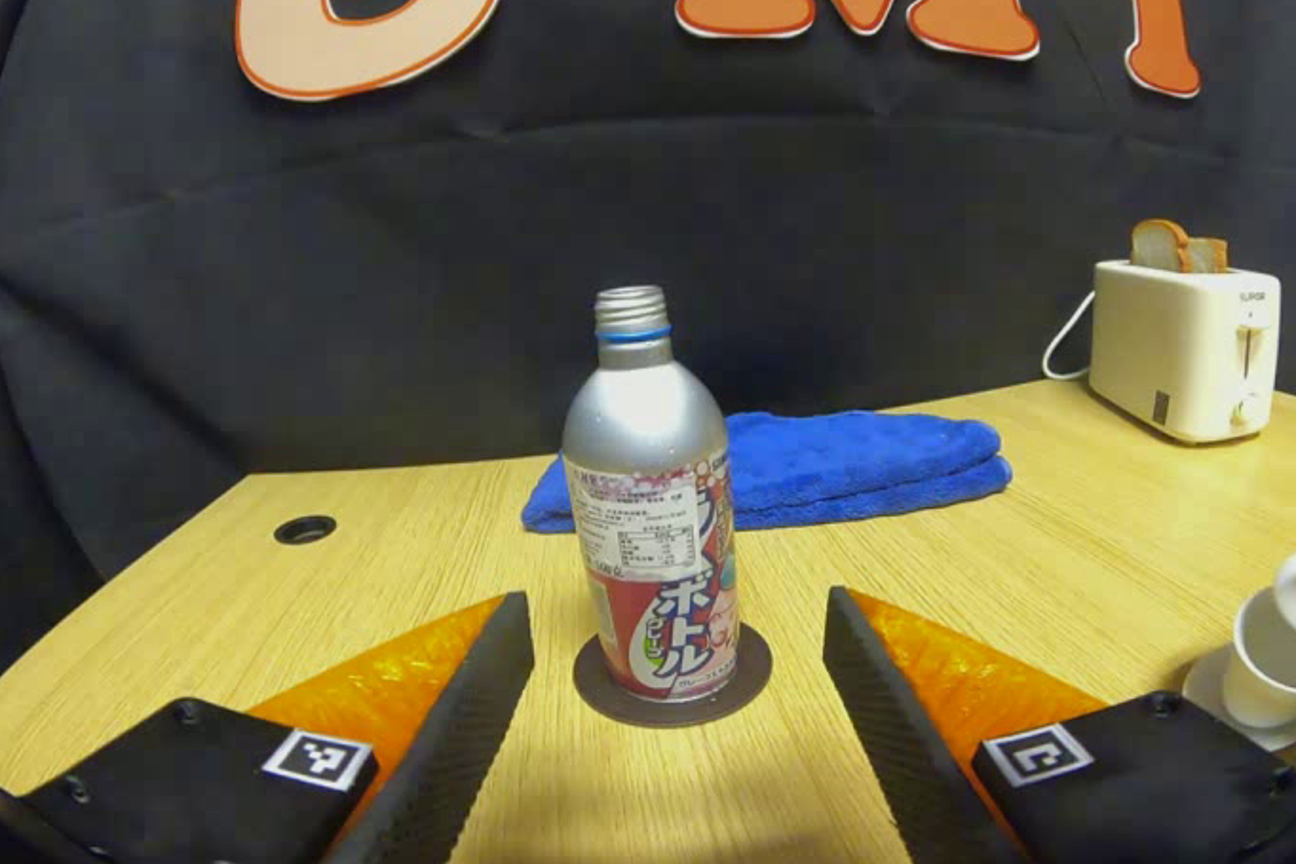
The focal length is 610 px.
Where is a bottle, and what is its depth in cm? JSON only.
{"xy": [650, 511], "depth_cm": 19.8}
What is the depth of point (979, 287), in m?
0.538
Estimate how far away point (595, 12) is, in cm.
42.2
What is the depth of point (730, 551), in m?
0.222
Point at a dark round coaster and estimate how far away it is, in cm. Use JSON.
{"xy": [591, 671], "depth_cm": 25.3}
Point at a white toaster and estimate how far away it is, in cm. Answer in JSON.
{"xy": [1184, 352], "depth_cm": 36.7}
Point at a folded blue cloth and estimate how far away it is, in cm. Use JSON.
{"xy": [861, 462], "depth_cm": 40.1}
